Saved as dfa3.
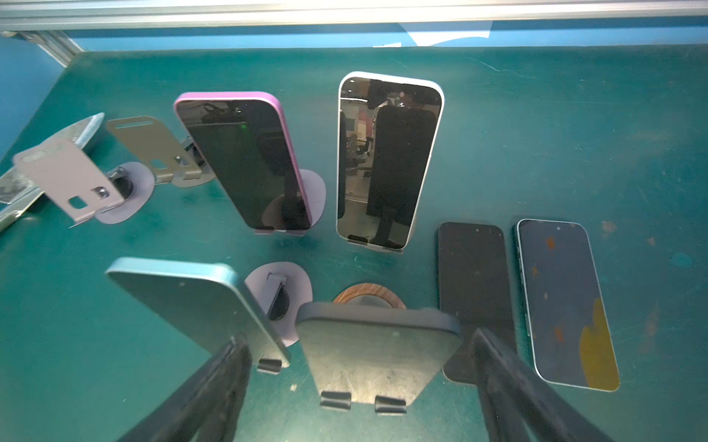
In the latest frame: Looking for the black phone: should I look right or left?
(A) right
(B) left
A
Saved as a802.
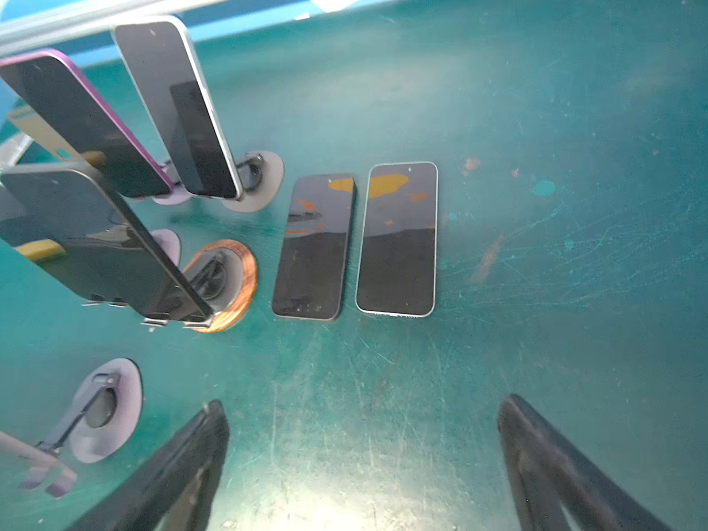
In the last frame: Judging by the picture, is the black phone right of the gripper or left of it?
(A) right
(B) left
B
